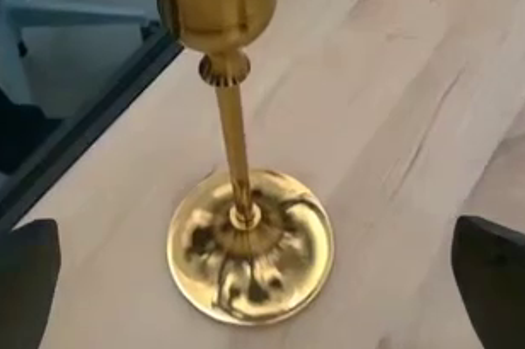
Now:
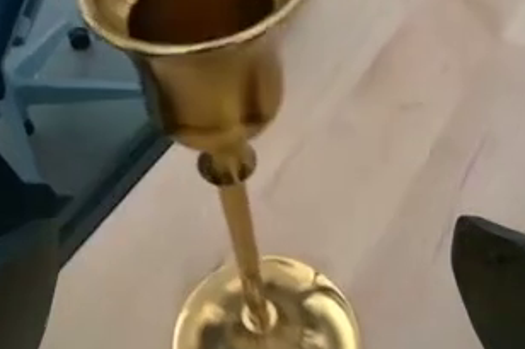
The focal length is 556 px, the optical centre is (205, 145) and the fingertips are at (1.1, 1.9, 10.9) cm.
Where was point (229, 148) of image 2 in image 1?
[227, 53]
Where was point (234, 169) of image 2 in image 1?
[230, 73]
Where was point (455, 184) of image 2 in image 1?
[431, 112]
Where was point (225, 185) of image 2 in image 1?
[222, 86]
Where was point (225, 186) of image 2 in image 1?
[222, 87]
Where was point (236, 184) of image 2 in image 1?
[231, 87]
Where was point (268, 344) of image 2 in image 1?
[251, 239]
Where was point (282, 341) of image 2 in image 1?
[263, 238]
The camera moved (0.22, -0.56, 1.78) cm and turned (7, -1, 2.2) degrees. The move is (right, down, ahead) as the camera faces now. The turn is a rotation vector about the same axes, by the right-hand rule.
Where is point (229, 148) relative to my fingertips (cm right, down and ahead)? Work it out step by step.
Same point in image 1: (227, 53)
Lens distortion: small
Without the rotation = (227, 53) rotated by (-7, 1, -2.2) degrees = (234, 121)
Parallax in y = 121 - 148 = -27 px
Pixels from centre = 121 - 145 = -24 px
Depth = (focal length × move down - pixels from centre × move ahead) / parallax = (556 × (-0.56) - (-24) × 1.78) / (-27) = (-311.36 - (-42.72)) / (-27) = -268.64 / (-27) = 9.9 cm
Right of the camera = (x - centre x) × depth / focal length = (229 - 205) × 9.9 / 556 = 0.4 cm
Down from the camera = (y - centre y) × depth / focal length = (148 - 145) × 9.9 / 556 = 0.1 cm
Offset = (right, down, depth) - fingertips = (0.4, 0.1, 9.9) - (1.1, 1.9, 10.9) = (-0.7, -1.8, -1.0) cm
Between the fingers? no
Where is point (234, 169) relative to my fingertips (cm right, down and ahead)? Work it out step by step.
Same point in image 1: (230, 73)
Lens distortion: small
Without the rotation = (230, 73) rotated by (-7, 1, -2.2) degrees = (238, 140)
Parallax in y = 140 - 169 = -29 px
Pixels from centre = 140 - 145 = -5 px
Depth = (focal length × move down - pixels from centre × move ahead) / parallax = (556 × (-0.56) - (-5) × 1.78) / (-29) = (-311.36 - (-8.9)) / (-29) = -302.46 / (-29) = 10.4 cm
Right of the camera = (x - centre x) × depth / focal length = (234 - 205) × 10.4 / 556 = 0.5 cm
Down from the camera = (y - centre y) × depth / focal length = (169 - 145) × 10.4 / 556 = 0.4 cm
Offset = (right, down, depth) - fingertips = (0.5, 0.4, 10.4) - (1.1, 1.9, 10.9) = (-0.6, -1.5, -0.5) cm
Between the fingers? maybe
